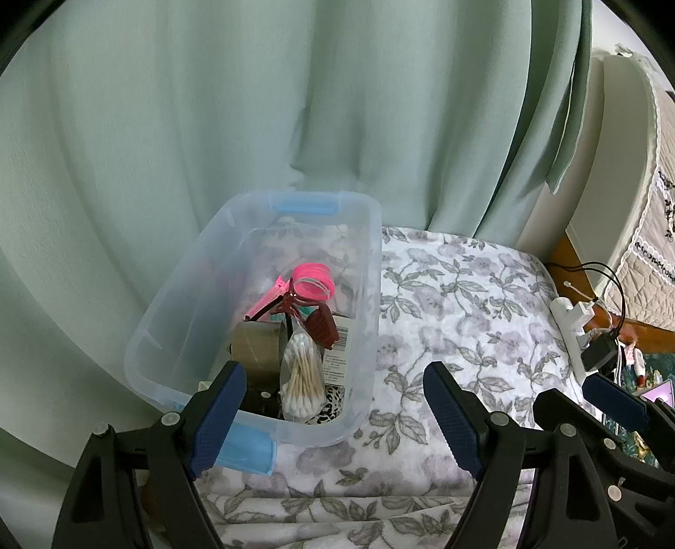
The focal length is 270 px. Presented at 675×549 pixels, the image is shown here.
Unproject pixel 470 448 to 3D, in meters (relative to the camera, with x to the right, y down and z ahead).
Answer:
(0.041, 0.052, 0.061)

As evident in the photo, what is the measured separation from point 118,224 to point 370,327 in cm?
29.6

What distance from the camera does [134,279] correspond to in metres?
0.27

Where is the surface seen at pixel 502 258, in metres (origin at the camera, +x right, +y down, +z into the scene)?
(0.364, -0.040, 0.508)

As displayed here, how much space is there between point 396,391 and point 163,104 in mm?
467

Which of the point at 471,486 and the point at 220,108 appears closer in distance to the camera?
the point at 471,486

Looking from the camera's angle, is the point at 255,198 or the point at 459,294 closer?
the point at 255,198

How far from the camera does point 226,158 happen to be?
1.264 feet

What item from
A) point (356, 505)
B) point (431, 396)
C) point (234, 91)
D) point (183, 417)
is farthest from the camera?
point (234, 91)

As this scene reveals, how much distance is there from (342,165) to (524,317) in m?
0.43

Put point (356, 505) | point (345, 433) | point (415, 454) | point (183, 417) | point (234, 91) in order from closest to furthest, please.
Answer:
point (183, 417) < point (345, 433) < point (356, 505) < point (415, 454) < point (234, 91)

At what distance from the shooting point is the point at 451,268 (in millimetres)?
478

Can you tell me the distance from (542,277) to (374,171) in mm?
434

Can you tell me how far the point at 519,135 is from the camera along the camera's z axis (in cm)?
34.2

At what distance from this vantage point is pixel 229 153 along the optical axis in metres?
0.38

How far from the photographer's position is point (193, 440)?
58mm

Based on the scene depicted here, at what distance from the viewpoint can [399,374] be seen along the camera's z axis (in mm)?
329

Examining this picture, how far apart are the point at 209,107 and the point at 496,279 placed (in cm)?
59.0

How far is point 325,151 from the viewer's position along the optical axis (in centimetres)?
45.6

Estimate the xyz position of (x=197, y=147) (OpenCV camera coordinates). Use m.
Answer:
(-0.227, -0.213, 0.359)

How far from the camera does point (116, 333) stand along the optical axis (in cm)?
21.3

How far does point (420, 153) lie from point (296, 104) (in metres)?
0.24

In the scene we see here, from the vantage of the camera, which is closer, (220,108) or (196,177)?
(220,108)
